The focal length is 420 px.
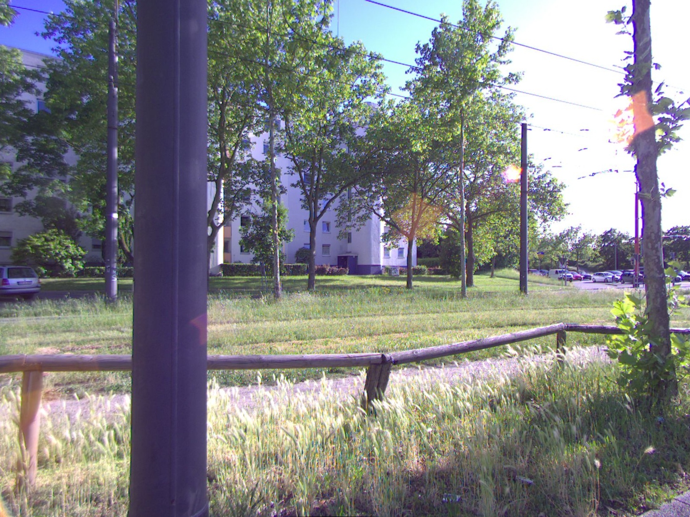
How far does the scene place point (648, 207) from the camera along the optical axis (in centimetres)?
436

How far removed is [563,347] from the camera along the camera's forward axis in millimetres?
7589

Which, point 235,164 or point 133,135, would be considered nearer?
point 133,135

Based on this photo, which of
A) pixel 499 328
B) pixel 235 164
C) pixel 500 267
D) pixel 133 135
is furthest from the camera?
pixel 500 267

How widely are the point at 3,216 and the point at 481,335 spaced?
133 ft

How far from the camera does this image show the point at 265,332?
8.30 m

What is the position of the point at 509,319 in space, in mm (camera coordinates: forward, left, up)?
(10790, -4143, -1483)

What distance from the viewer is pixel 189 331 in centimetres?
791

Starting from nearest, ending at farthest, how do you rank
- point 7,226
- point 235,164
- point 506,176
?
1. point 235,164
2. point 506,176
3. point 7,226

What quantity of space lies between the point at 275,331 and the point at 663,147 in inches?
259

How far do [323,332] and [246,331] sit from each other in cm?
152

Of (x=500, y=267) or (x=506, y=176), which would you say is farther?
(x=500, y=267)

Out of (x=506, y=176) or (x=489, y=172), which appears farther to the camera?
(x=506, y=176)

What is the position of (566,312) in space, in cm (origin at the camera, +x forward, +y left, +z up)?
(1267, -654, -155)

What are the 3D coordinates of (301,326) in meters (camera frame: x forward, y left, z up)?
(9.10, 0.94, -1.42)

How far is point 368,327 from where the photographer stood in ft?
29.7

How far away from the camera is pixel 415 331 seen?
8530 mm

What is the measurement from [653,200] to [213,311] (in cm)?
962

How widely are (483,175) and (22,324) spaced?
1094 inches

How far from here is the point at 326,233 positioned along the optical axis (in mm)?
53136

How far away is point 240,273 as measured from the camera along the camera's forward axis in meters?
37.2

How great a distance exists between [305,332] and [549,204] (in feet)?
94.1

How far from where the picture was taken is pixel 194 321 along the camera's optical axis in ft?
32.0
